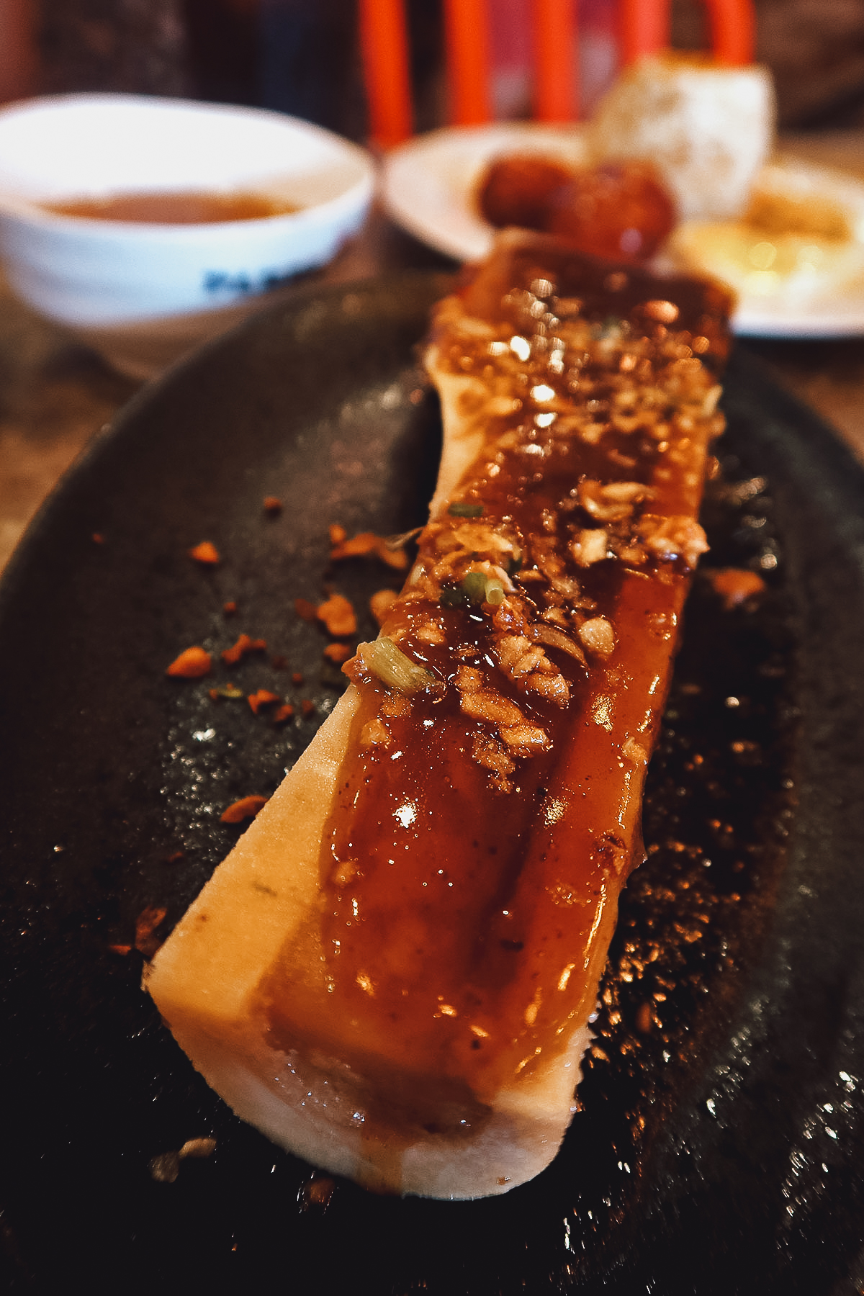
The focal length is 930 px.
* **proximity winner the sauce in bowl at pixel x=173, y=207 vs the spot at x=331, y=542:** spot at x=331, y=542
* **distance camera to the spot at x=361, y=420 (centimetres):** 25.9
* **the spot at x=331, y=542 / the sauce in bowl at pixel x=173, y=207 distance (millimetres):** 150
